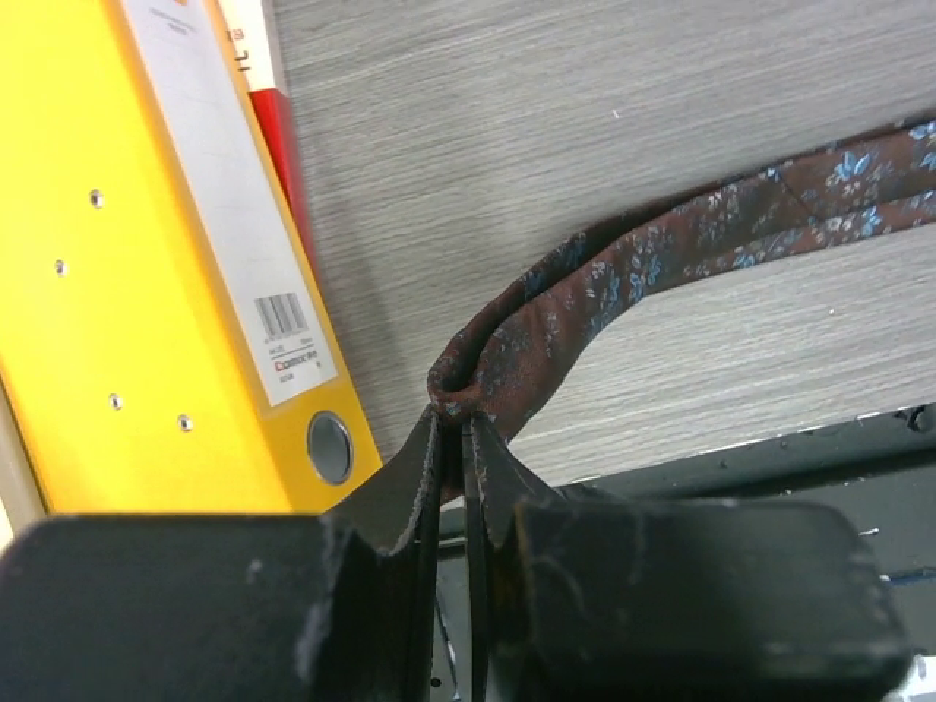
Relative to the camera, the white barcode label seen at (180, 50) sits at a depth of 20.8 cm.
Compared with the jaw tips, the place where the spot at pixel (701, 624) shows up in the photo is lower.
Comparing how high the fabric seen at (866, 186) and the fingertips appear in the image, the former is higher.
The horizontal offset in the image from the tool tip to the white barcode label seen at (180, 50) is 10.1 cm left.
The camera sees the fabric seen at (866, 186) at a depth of 26.1 cm.
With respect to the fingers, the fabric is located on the right.
